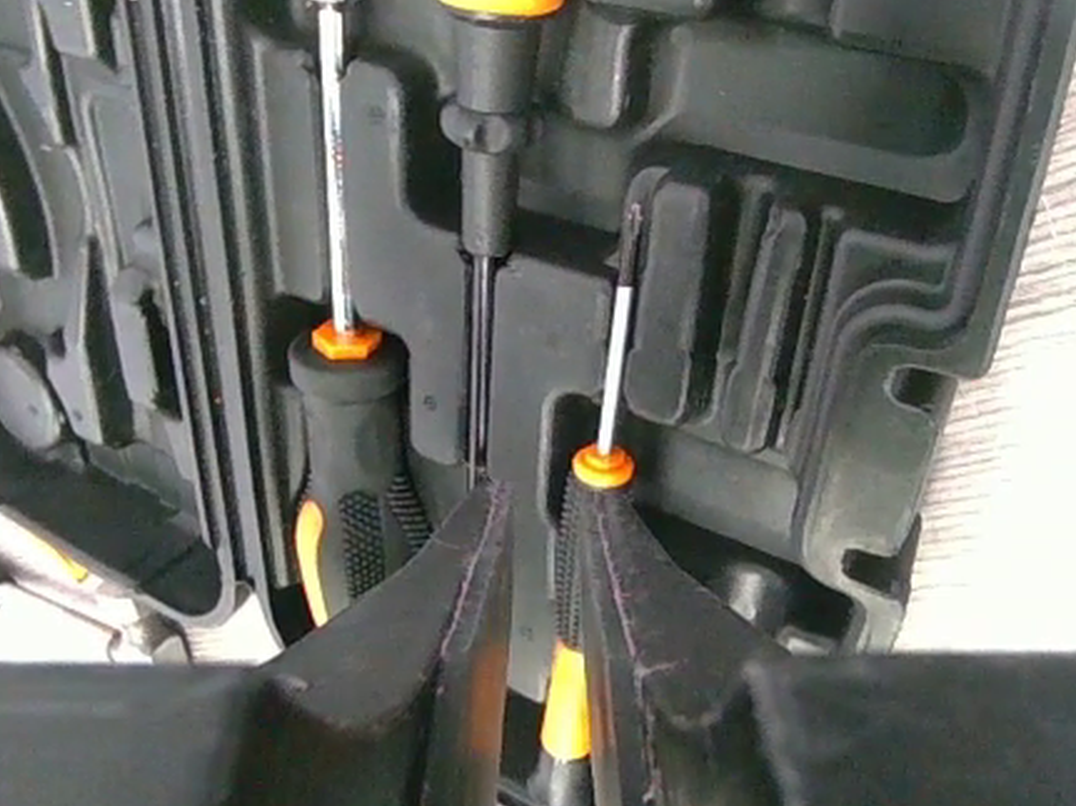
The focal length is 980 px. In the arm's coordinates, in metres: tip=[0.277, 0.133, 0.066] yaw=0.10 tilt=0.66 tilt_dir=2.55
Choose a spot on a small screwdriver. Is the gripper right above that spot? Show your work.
Small screwdriver: at (602, 467)
Where the gripper would land: (634, 426)
Error right in the picture ≈ -0.006 m
Error up in the picture ≈ -0.010 m
Picture right, in the arm's axes = (cos(yaw), sin(yaw)) = (cos(0.10), sin(0.10)) = (0.995, 0.100)
Picture up, in the arm's axes = (-sin(yaw), cos(yaw)) = (-0.100, 0.995)
Move = error right * picture right + error up * picture up = -0.006 * (0.995, 0.100) + (-0.010) * (-0.100, 0.995) = (-0.005, -0.011) m
Target = tip + move = (0.277, 0.133) + (-0.005, -0.011) = (0.272, 0.122) m
Distance to move = sqrt((-0.005)^2 + (-0.011)^2) = 0.012 m
Lined up (within 0.02 m)? 0.012 < 0.02, so yes
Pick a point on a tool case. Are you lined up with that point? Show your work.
Tool case: at (26, 56)
Where the gripper would land: (634, 426)
Error right in the picture ≈ -0.180 m
Error up in the picture ≈ 0.048 m
Picture right, in the arm's axes = (cos(yaw), sin(yaw)) = (cos(0.10), sin(0.10)) = (0.995, 0.100)
Picture up, in the arm's axes = (-sin(yaw), cos(yaw)) = (-0.100, 0.995)
Move = error right * picture right + error up * picture up = -0.180 * (0.995, 0.100) + 0.048 * (-0.100, 0.995) = (-0.184, 0.030) m
Target = tip + move = (0.277, 0.133) + (-0.184, 0.030) = (0.093, 0.163) m
Distance to move = sqrt((-0.184)^2 + 0.030^2) = 0.186 m
Lined up (within 0.02 m)? 0.186 >= 0.02, so no
